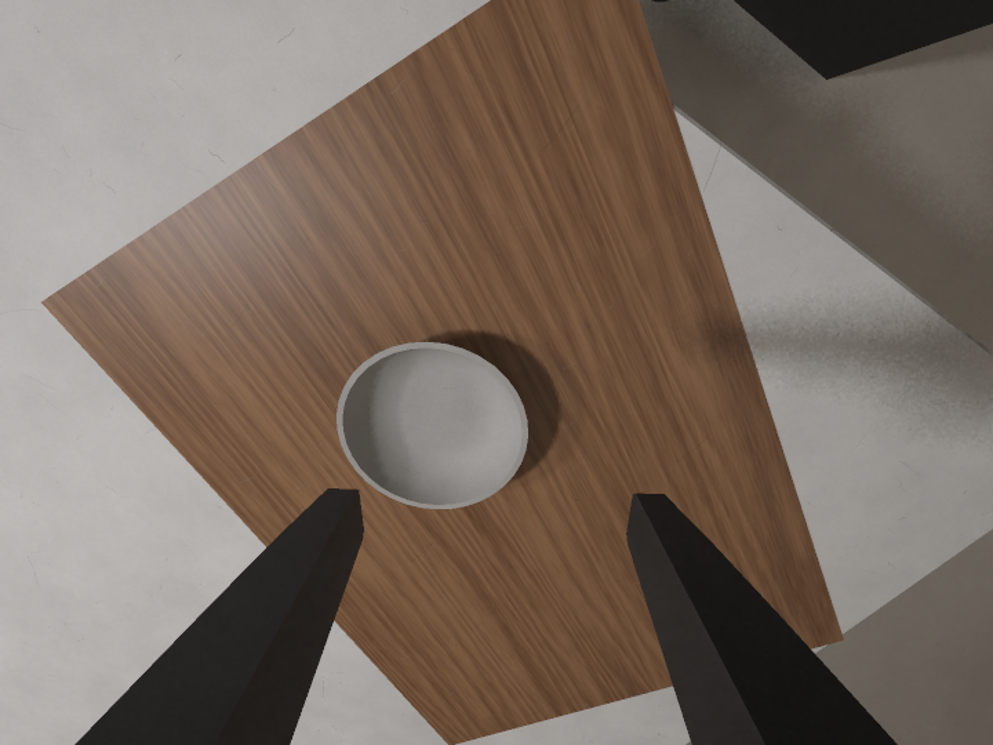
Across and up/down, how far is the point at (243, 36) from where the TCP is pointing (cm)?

10.0 cm left, then 11.5 cm up

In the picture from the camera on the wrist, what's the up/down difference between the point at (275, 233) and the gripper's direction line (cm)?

4.1 cm up

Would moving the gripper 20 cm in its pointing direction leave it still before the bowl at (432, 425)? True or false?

false

